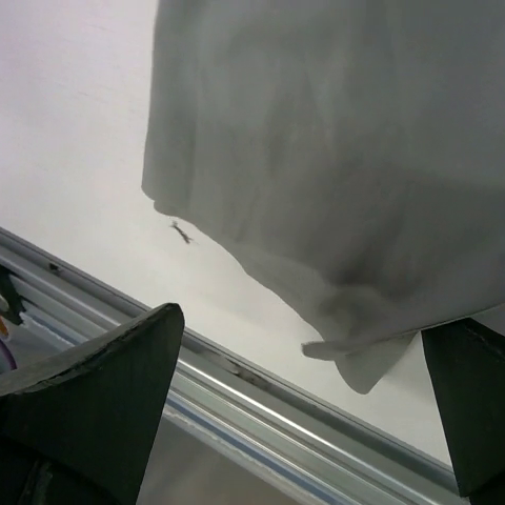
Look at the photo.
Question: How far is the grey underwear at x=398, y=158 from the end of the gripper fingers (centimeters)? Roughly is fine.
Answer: About 6 centimeters from the grey underwear at x=398, y=158.

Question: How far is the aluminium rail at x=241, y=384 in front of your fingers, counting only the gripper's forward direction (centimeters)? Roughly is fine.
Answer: 2 centimeters more.

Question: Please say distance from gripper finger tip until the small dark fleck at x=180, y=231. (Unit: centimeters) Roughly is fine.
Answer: Something like 9 centimeters.

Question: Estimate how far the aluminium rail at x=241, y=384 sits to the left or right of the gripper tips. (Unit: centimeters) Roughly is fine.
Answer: That's 4 centimeters left.

